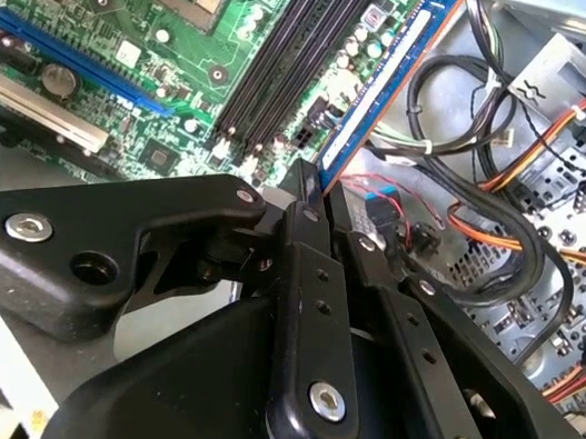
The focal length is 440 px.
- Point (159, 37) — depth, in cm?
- Estimated at 25.4 centimetres.
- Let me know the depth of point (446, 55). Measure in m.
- 0.271 metres.
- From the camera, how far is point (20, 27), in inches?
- Looks like 9.7 inches.
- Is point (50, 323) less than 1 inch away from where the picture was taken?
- No
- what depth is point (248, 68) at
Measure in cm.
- Depth: 26.3 centimetres.
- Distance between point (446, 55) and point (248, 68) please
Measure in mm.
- Around 124 millimetres, point to point.
